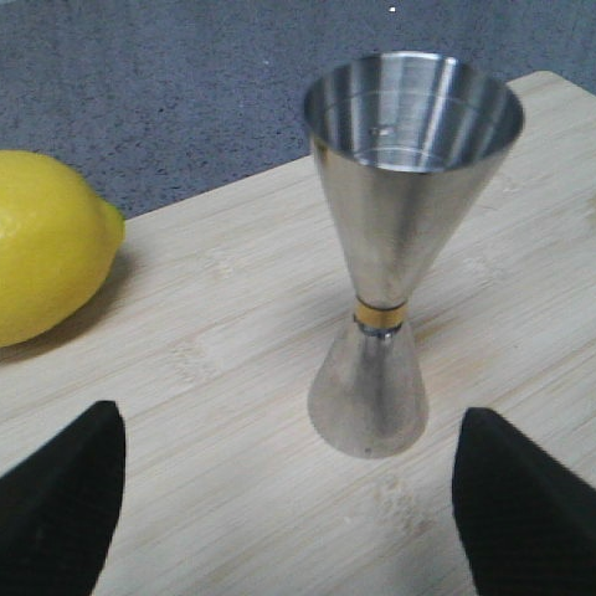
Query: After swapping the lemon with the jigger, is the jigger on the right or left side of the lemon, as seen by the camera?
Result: left
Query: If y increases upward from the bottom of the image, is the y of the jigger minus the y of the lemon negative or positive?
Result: positive
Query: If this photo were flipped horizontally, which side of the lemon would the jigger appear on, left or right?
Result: left
